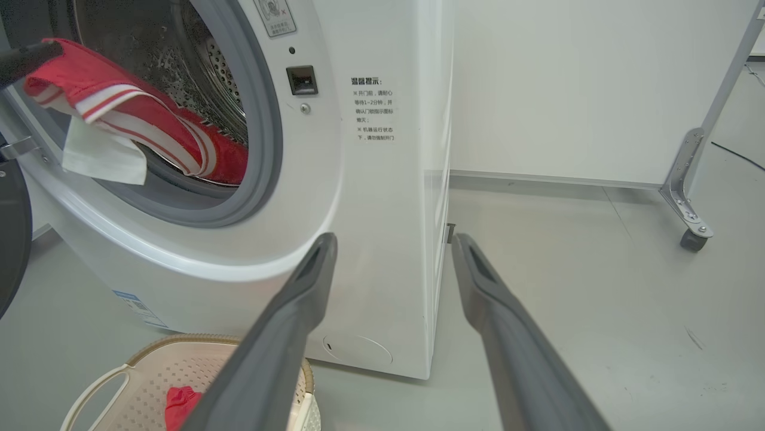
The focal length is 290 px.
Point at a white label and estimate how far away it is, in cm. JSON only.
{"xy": [101, 155], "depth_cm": 25.4}
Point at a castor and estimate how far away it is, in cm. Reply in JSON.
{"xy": [688, 236], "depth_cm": 64.2}
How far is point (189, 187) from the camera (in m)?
0.407
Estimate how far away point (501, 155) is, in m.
0.799
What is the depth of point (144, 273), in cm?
44.5
